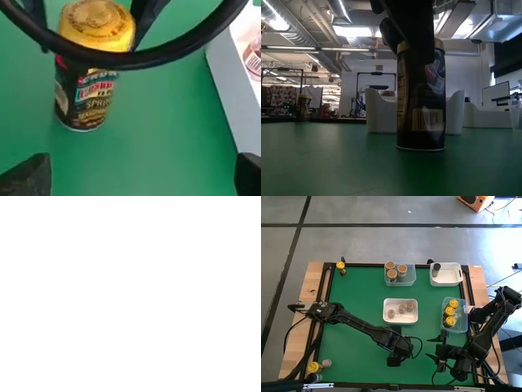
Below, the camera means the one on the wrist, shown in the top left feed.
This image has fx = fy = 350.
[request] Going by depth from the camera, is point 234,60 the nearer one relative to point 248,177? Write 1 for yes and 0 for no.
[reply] 0
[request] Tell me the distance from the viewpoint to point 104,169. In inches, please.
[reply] Approximately 11.4 in.
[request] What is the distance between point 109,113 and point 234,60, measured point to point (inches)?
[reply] Approximately 4.8 in.
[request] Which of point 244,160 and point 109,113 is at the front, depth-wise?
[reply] Point 244,160.
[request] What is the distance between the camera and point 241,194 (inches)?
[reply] Approximately 4.4 in.
